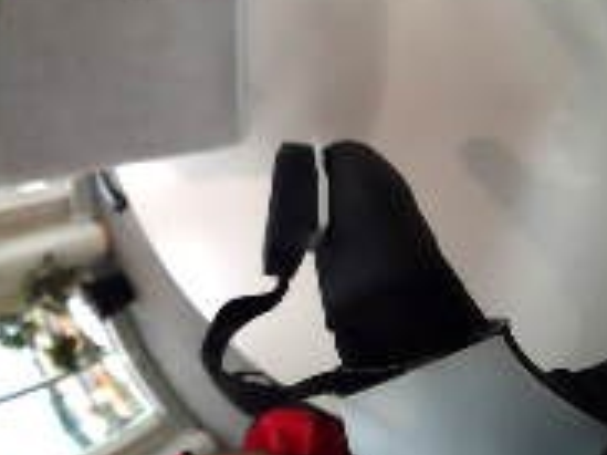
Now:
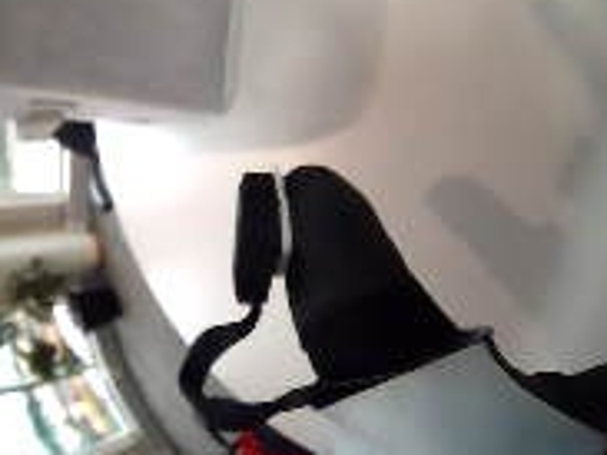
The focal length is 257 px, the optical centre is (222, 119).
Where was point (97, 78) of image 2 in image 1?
[132, 150]
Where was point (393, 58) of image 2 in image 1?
[388, 109]
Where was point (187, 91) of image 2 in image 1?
[206, 137]
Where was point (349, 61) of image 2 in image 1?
[350, 108]
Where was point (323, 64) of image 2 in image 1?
[326, 109]
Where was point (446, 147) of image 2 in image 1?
[426, 186]
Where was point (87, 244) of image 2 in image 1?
[94, 233]
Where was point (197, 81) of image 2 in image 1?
[213, 125]
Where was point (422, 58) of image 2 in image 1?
[414, 111]
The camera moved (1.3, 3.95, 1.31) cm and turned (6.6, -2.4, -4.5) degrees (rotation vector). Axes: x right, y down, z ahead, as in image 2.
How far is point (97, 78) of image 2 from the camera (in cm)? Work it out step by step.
Same point in image 1: (132, 150)
Lens distortion: too large to triangulate
Depth by eye ≈ 9.5 cm
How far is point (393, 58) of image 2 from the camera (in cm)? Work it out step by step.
Same point in image 1: (388, 109)
Lens distortion: too large to triangulate
Depth by eye ≈ 9.3 cm
